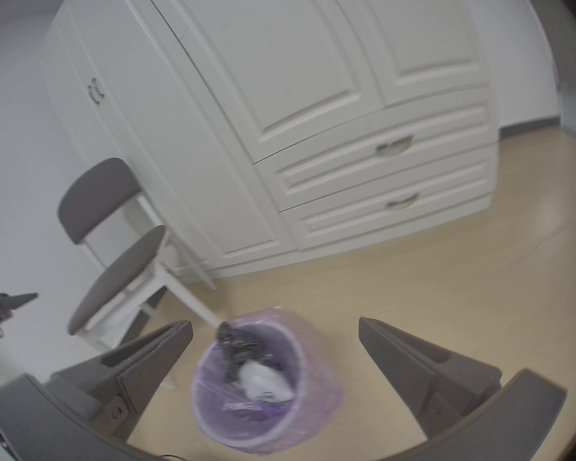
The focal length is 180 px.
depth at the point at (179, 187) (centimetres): 60
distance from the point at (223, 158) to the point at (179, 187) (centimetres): 23
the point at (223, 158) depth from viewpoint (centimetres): 52
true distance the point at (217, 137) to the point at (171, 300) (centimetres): 100
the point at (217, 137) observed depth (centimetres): 48
